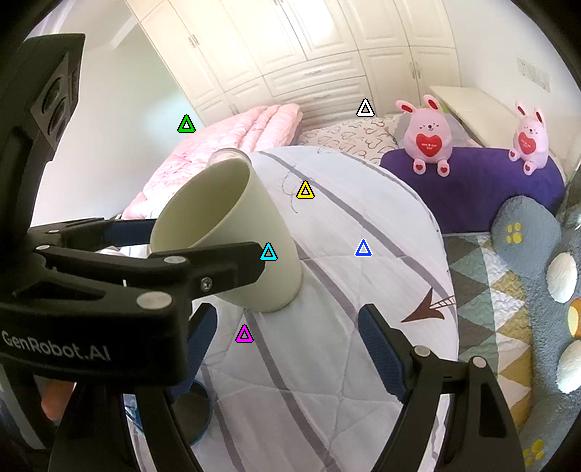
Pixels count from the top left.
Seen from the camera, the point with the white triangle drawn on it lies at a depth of 57 inches.
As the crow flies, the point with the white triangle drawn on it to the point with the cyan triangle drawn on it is 73 inches.
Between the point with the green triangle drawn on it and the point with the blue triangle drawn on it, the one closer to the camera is the point with the blue triangle drawn on it.
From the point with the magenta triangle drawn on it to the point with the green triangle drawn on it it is 132 inches.
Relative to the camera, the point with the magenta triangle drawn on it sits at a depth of 7 inches.
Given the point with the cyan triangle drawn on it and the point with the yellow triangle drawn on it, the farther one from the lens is the point with the yellow triangle drawn on it.
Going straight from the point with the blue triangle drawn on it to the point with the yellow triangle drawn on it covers 4 inches.
